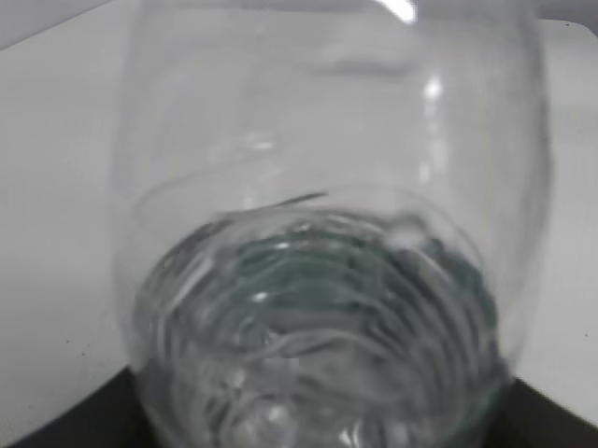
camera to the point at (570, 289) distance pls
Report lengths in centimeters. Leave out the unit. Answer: 20.6
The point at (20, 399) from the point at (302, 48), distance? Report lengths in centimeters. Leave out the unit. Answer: 33.6
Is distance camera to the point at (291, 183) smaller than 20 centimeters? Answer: no
